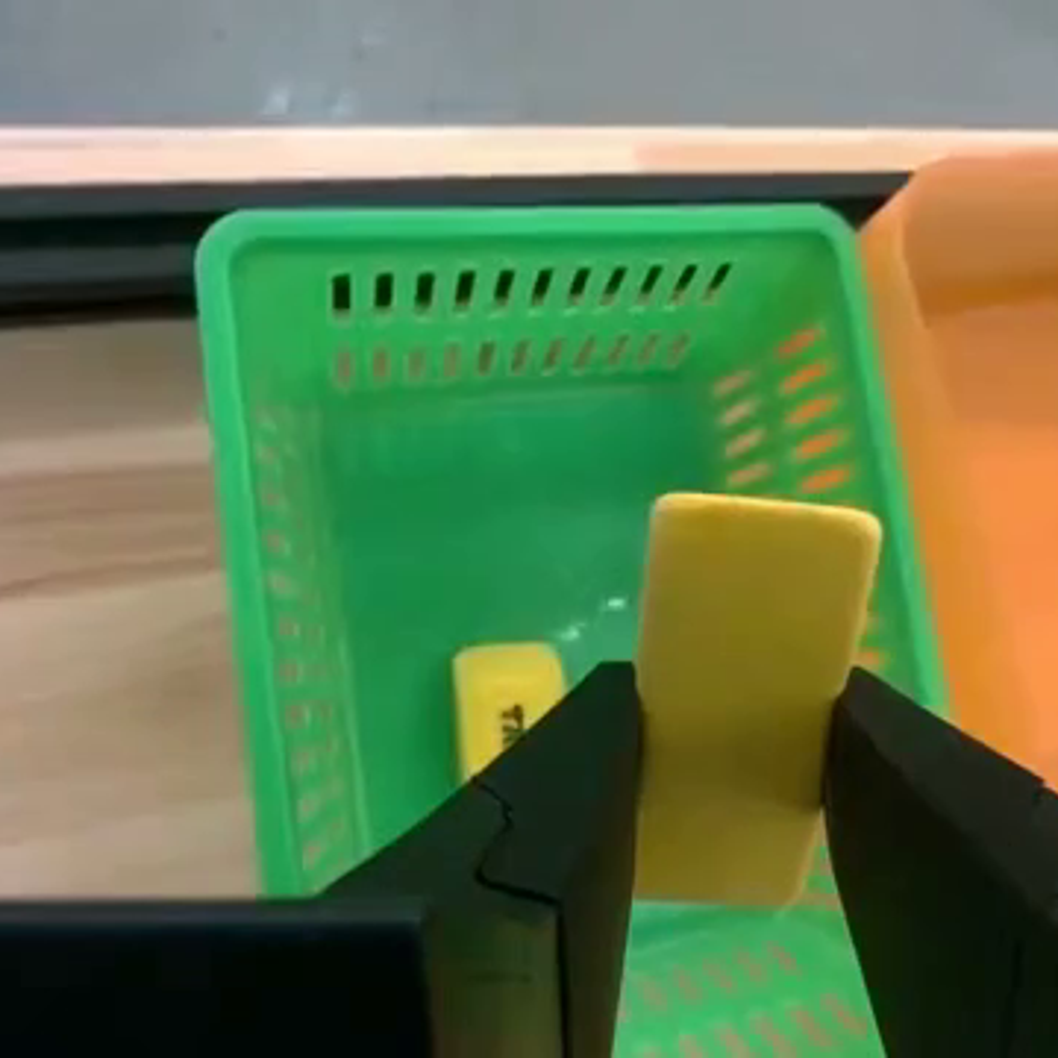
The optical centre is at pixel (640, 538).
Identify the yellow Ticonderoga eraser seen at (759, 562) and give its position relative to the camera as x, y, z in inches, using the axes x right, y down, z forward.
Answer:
(0.4, 0.1, 3.6)
